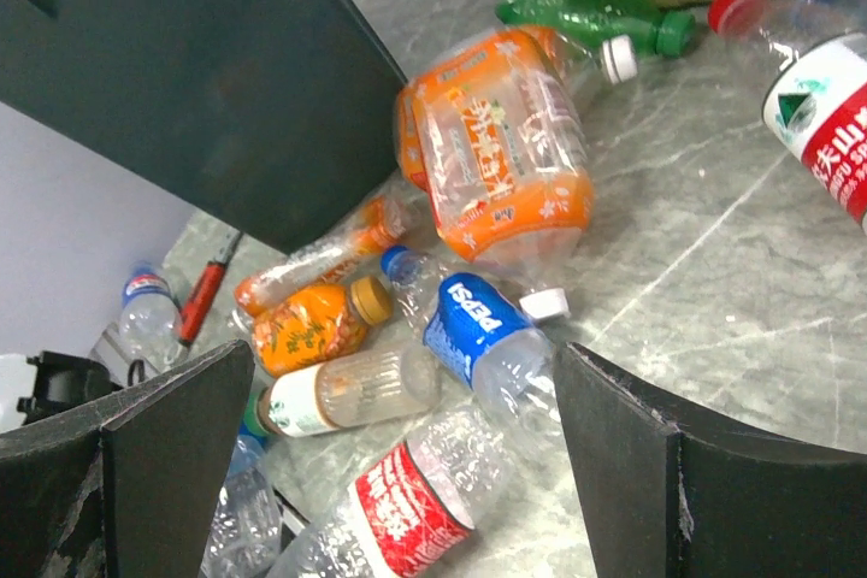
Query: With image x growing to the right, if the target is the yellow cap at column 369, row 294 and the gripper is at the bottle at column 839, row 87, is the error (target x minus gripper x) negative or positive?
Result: Negative
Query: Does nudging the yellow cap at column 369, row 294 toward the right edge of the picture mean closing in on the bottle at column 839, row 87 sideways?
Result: Yes
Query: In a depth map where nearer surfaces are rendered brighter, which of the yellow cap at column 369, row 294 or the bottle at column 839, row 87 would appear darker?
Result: The yellow cap
